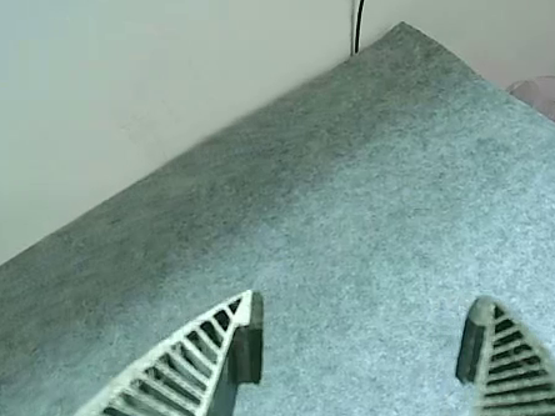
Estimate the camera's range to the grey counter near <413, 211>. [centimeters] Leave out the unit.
41.3
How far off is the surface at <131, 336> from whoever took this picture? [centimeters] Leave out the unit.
39.5
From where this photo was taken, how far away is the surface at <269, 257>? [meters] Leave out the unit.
0.411
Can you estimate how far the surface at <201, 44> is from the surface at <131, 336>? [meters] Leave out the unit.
0.219
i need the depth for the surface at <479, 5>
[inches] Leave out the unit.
23.6
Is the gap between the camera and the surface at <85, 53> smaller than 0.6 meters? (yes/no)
Yes.
